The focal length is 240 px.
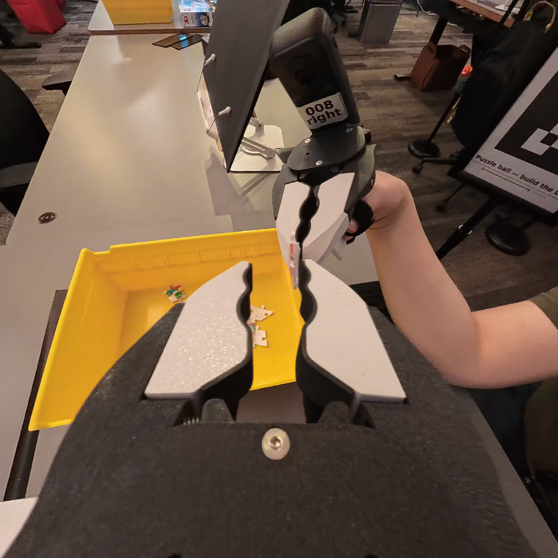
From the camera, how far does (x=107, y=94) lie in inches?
31.25

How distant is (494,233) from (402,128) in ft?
4.024

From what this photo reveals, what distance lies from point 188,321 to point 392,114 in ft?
9.186

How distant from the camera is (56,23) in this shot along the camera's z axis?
9.037 ft

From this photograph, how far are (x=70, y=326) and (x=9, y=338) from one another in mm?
182

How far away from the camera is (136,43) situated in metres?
1.026

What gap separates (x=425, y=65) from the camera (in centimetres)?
235.3

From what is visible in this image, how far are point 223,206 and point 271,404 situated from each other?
17.26 inches

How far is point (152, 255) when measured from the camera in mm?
344

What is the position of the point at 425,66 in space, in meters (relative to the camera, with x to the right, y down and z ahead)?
(1.455, -2.107, 2.344)

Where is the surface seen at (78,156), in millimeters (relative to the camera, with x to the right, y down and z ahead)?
(-533, -323, 624)

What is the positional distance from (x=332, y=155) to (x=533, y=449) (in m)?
0.584

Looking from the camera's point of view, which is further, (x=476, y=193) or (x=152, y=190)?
(x=476, y=193)

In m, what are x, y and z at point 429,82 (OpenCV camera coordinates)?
(1.510, -1.975, 2.382)

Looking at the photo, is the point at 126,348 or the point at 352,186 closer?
the point at 352,186

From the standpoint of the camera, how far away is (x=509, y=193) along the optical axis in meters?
0.535

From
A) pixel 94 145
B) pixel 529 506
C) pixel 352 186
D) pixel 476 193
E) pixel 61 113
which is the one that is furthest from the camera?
pixel 476 193

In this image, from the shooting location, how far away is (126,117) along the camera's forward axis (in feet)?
2.401

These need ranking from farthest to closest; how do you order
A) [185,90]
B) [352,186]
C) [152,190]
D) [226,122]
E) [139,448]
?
[185,90] > [152,190] > [226,122] > [352,186] > [139,448]

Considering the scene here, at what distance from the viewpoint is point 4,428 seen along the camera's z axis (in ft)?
0.972

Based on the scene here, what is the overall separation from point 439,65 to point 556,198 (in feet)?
9.058

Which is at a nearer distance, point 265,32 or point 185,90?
point 265,32

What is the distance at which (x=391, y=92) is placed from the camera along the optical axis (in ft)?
7.867
